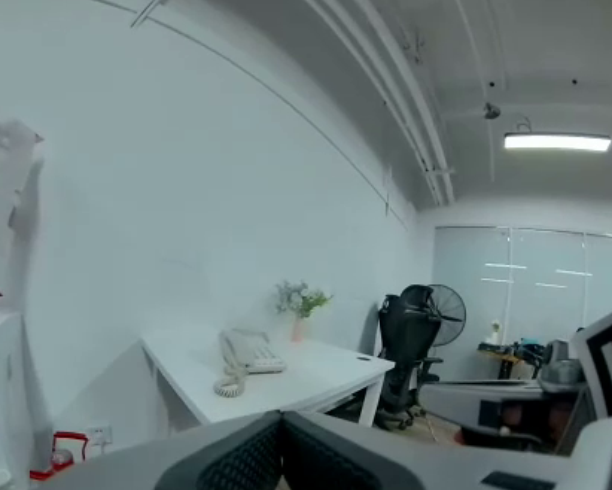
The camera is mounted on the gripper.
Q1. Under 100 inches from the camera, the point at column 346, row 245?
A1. Yes.

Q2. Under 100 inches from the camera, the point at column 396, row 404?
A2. Yes.

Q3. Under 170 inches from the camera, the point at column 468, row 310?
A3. Yes.

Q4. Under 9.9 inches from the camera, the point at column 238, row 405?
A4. No.

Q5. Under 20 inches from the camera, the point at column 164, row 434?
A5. No.

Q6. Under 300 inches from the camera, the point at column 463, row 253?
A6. Yes.

